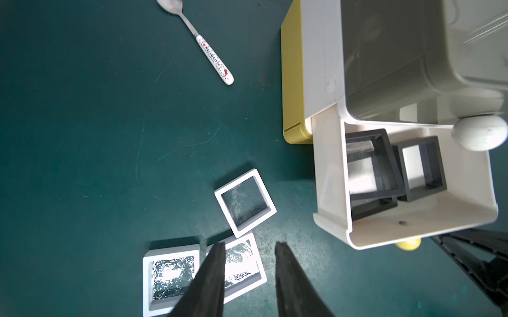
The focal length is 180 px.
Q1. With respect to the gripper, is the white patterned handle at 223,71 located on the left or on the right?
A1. Left.

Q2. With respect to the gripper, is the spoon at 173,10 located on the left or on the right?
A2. Left.

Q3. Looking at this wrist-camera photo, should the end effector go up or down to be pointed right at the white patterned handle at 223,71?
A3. Up.

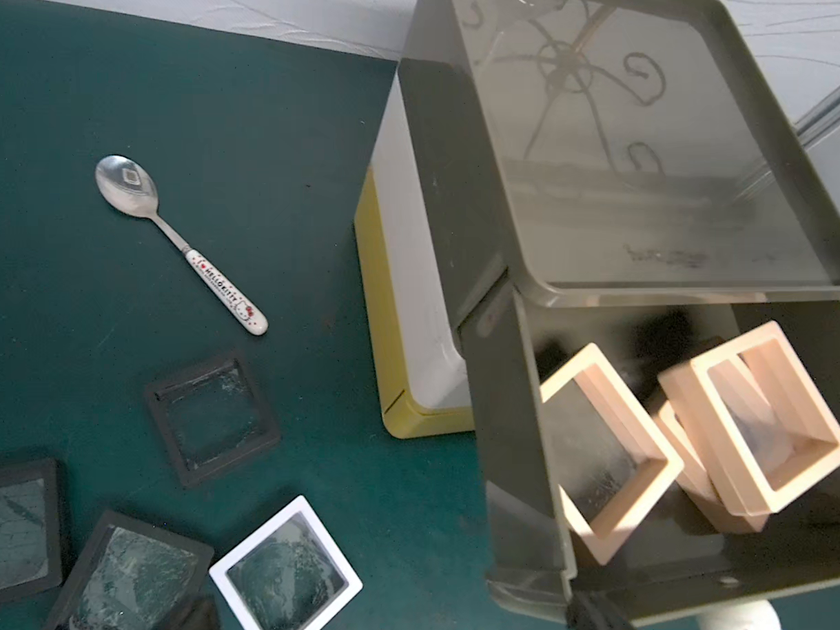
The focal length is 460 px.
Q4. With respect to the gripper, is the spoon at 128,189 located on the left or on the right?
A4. Left.

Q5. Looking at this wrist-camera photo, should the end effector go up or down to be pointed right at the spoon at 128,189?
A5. Up.

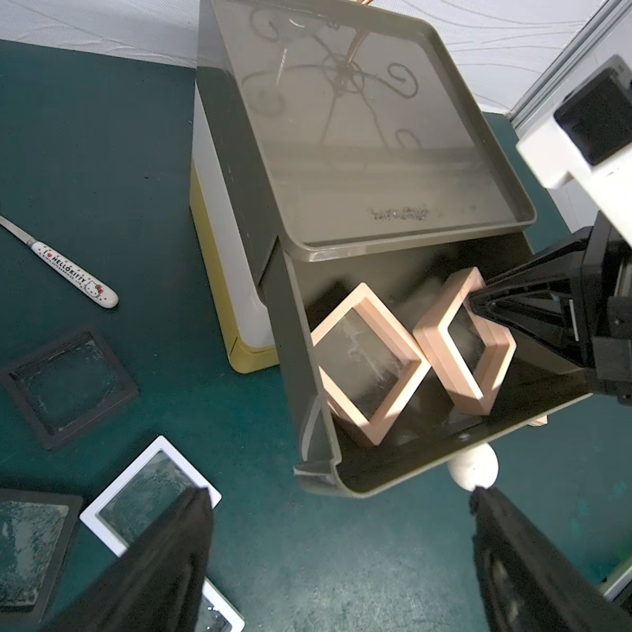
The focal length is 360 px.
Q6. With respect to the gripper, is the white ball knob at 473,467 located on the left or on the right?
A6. Right.

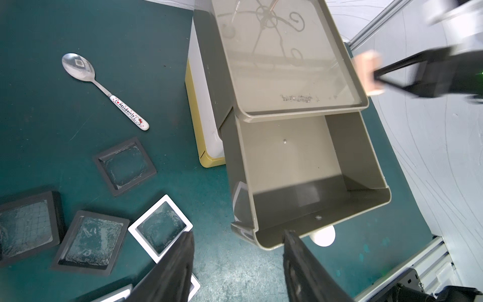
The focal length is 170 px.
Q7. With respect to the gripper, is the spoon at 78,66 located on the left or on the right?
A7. Left.

